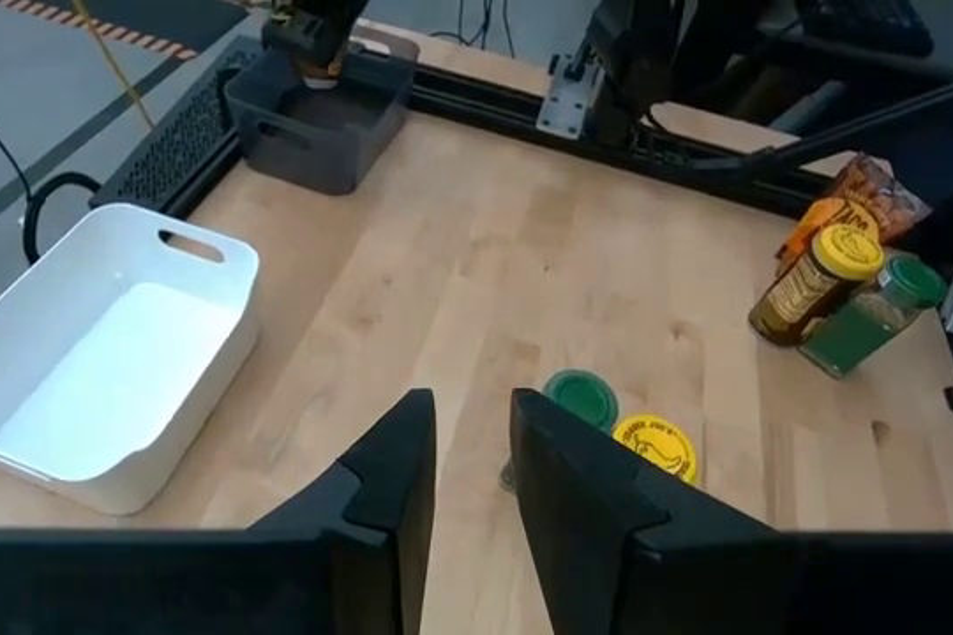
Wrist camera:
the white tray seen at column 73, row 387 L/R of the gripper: left
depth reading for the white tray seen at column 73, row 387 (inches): 16.5
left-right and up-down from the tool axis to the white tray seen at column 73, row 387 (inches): left by 10.4, down by 5.2
